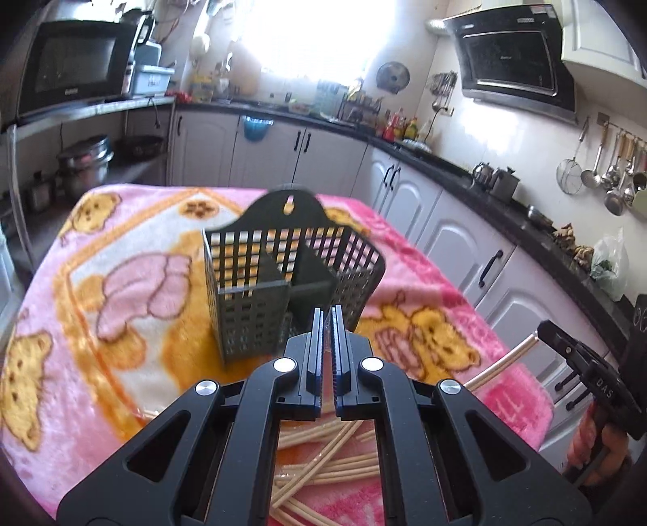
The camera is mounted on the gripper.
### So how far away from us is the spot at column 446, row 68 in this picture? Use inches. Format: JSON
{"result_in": 56.6}

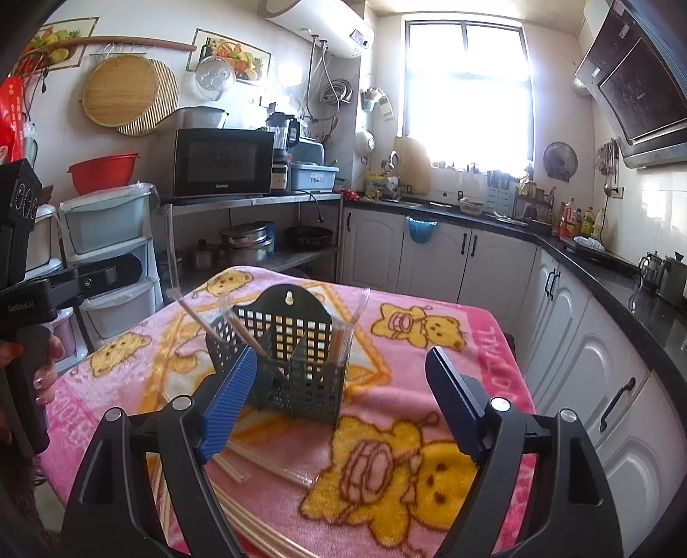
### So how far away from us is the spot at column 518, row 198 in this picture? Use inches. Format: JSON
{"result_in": 60.0}

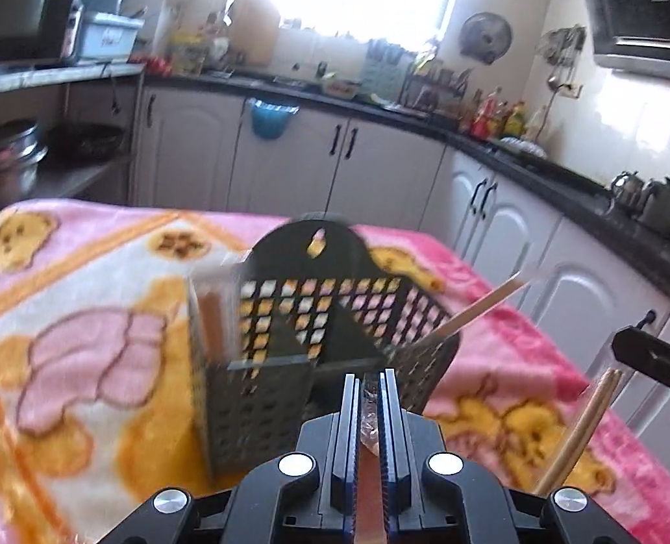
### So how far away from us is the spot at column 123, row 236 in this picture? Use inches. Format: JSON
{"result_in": 20.2}

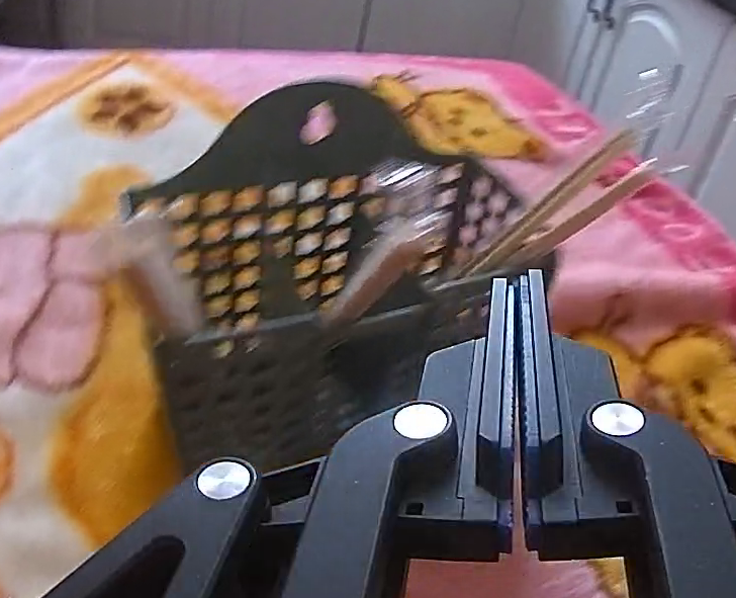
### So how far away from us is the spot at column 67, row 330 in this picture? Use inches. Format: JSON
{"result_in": 13.0}

